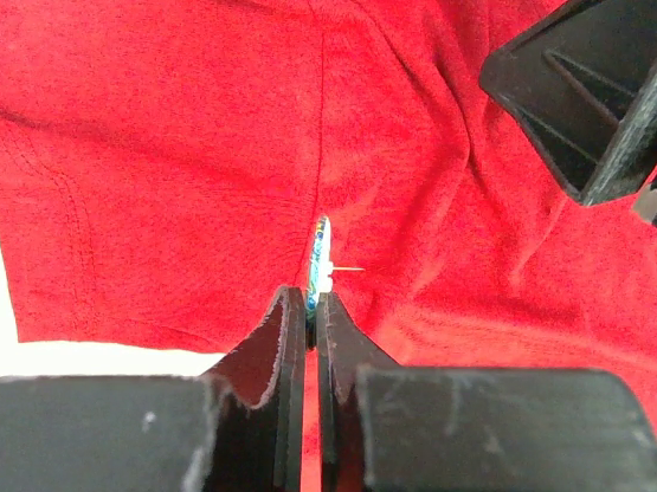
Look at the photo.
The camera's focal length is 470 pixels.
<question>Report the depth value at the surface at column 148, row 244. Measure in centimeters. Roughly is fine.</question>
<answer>19 centimeters</answer>
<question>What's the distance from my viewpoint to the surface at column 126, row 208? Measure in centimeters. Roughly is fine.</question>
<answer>18 centimeters</answer>
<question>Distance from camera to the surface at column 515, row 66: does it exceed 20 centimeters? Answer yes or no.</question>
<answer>no</answer>
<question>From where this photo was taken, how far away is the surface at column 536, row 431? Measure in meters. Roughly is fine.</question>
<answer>0.03 meters</answer>
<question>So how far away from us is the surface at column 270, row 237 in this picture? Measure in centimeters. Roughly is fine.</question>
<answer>20 centimeters</answer>
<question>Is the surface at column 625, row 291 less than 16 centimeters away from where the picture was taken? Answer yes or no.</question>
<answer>no</answer>
